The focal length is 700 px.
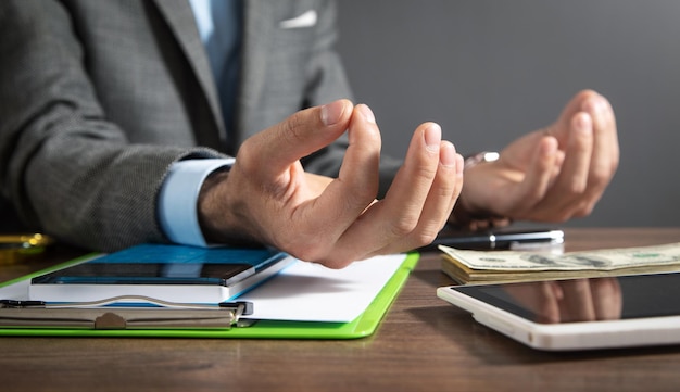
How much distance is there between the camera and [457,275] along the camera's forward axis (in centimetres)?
60

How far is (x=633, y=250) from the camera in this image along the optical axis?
2.15ft

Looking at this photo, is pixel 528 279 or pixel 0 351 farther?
pixel 528 279

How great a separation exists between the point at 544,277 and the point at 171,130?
0.80 m

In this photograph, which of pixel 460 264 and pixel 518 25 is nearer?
pixel 460 264

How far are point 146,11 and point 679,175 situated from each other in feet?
4.34

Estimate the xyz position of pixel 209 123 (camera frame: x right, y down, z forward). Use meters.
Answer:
(-0.22, -0.12, 1.20)

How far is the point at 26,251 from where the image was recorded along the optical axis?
82 cm

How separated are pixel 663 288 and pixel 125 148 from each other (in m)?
0.60

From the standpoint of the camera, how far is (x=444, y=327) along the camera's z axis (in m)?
0.44

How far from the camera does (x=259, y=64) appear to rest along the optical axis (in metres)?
1.24

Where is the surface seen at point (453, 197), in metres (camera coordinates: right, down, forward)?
(0.09, 0.00, 0.53)

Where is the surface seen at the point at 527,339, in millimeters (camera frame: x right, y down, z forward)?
(98, 75, 364)

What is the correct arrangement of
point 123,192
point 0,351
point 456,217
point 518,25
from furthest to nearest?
1. point 518,25
2. point 456,217
3. point 123,192
4. point 0,351

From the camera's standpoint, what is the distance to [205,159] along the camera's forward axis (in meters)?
0.77

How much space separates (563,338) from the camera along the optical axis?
352 mm

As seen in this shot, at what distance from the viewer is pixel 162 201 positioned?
740mm

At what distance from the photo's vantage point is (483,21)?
176 centimetres

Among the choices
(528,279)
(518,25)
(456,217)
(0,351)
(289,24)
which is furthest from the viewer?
(518,25)

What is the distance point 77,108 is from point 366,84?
919 mm

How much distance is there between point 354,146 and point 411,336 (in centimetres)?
13

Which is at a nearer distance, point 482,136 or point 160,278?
point 160,278

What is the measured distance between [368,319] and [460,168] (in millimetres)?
136
